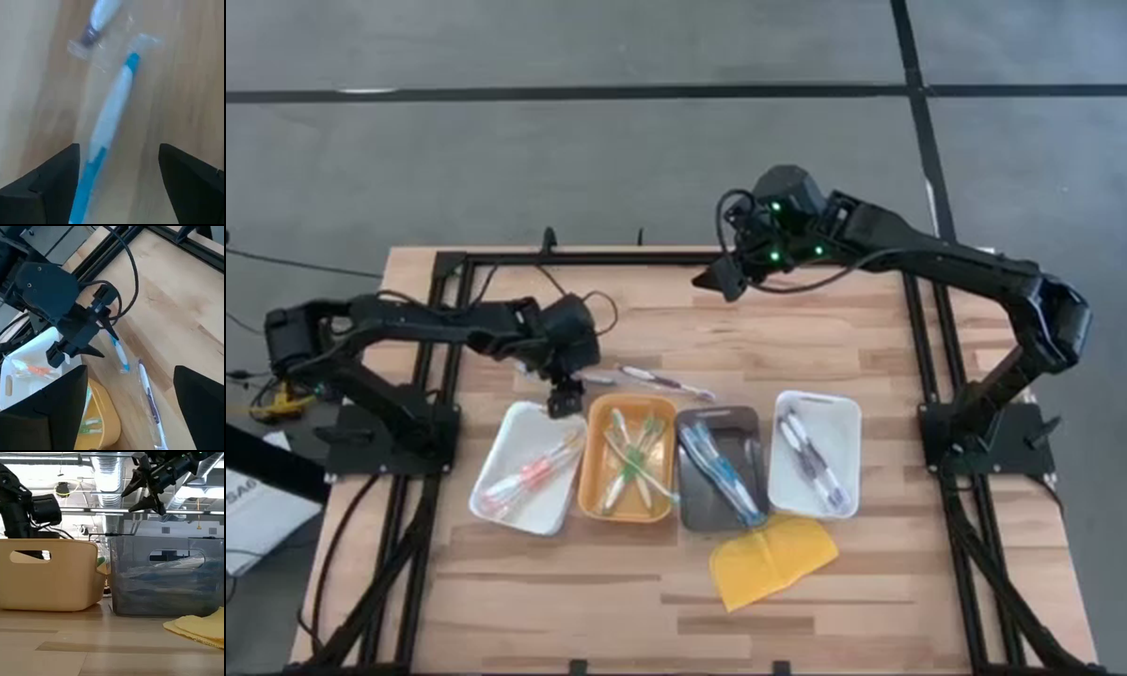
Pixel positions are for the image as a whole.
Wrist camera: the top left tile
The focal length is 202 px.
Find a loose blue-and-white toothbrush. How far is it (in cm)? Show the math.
Location: (104, 134)
Endpoints: (92, 134), (112, 141)
Size in the image = √((112 - 92)² + (141 - 134)²) = 21 px
Actual size ≈ 1.2 cm
Distance = focal length · actual size / size in the image = 202 · 1.2 / 21 = 11.5 cm
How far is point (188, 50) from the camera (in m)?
0.118
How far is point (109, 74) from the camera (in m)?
0.118
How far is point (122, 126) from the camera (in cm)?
11.9
